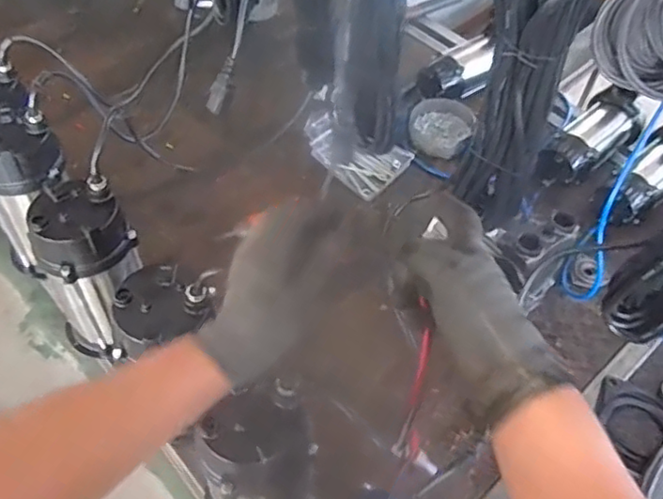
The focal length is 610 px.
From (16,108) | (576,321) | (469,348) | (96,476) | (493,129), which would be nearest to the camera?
(469,348)

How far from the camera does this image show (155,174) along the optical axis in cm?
113.5

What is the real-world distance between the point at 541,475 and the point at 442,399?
55.3 cm

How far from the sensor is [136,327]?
2.266ft

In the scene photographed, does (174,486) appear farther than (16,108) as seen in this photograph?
Yes

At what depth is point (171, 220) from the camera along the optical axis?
43.55 inches

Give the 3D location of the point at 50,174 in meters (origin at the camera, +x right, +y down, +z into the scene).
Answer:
(-0.408, -0.109, 0.885)

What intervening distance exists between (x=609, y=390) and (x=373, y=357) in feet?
1.195

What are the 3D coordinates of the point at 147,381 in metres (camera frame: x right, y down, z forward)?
(-0.141, 0.101, 0.470)

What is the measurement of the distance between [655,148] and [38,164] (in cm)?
108.6

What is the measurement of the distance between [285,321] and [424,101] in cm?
91.5

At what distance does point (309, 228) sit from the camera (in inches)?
19.60

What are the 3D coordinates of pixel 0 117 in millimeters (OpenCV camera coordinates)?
(-472, -188, 871)

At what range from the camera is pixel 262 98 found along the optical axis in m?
1.313

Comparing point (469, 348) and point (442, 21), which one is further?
point (442, 21)

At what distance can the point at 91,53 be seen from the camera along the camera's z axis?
143.9 centimetres

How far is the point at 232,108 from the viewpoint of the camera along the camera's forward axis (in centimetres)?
135.2

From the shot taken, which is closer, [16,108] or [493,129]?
[493,129]

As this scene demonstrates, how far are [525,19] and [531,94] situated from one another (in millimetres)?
77

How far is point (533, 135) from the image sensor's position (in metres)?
0.560

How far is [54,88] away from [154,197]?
361 mm

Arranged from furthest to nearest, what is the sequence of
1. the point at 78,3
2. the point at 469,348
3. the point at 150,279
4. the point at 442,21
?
the point at 442,21 > the point at 78,3 > the point at 150,279 > the point at 469,348

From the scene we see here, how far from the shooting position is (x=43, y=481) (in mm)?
432
